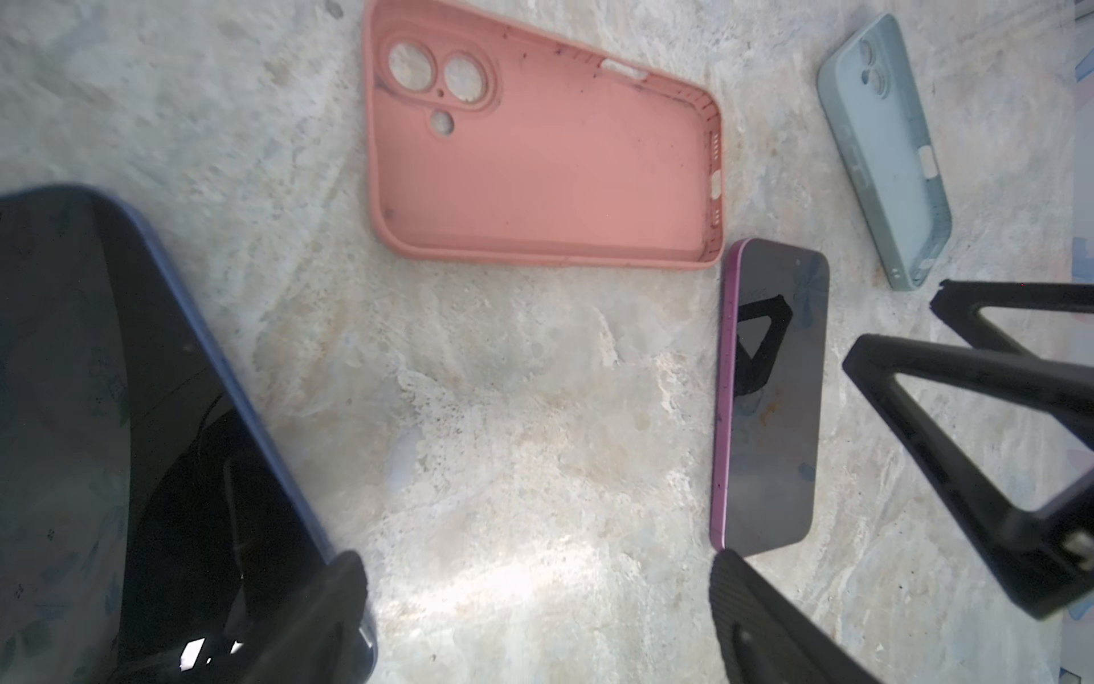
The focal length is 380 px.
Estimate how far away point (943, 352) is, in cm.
12.0
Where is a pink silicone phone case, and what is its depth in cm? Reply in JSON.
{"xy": [575, 167], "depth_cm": 15.3}
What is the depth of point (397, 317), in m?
0.127
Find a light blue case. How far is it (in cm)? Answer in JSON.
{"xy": [868, 91], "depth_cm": 23.3}
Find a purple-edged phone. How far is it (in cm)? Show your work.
Location: (776, 276)
Opposite edges: (759, 551), (778, 243)
Span in the image = sqrt((778 - 759)^2 + (551 - 243)^2) = 309 px
Physical span: about 14.6 cm
Distance = focal length * physical span / span in the image = 380 * 14.6 / 309 = 18.0 cm
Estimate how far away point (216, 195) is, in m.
0.107
